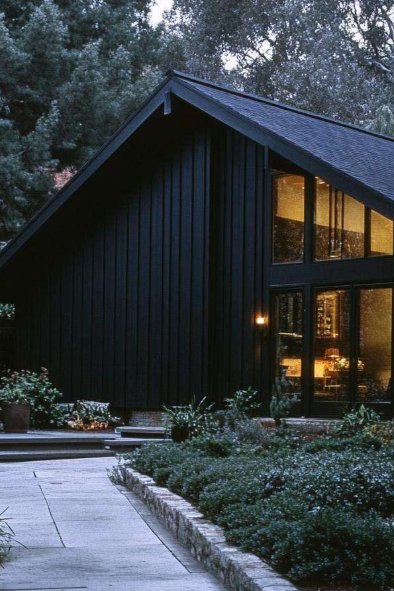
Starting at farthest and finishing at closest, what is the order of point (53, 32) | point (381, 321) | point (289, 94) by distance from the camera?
point (289, 94) > point (53, 32) > point (381, 321)

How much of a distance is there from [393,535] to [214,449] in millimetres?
5387

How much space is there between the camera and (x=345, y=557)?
5537 mm

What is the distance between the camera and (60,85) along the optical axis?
3399 cm

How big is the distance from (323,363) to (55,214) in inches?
254

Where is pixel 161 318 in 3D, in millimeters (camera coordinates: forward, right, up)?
(18495, -656, -420)

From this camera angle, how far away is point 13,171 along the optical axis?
104ft

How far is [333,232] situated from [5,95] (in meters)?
20.7

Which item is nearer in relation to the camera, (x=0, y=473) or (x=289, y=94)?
(x=0, y=473)

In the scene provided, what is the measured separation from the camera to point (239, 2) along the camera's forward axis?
141ft

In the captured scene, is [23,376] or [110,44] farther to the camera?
[110,44]

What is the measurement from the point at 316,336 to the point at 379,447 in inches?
198

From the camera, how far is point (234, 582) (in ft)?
19.4

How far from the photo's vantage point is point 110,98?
33813mm

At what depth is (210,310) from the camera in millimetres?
17597

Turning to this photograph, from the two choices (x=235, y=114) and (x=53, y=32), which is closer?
(x=235, y=114)

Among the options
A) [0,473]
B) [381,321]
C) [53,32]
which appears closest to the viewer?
[0,473]

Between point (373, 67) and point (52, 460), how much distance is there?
1100 inches

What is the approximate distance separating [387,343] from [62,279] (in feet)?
25.8

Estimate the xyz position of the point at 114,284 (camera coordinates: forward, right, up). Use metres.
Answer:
(19.42, -1.61, 0.22)

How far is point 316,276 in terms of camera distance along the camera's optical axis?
1611 cm

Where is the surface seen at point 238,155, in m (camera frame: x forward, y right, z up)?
(17.53, 0.75, 2.51)

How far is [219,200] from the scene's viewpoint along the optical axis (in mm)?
17812
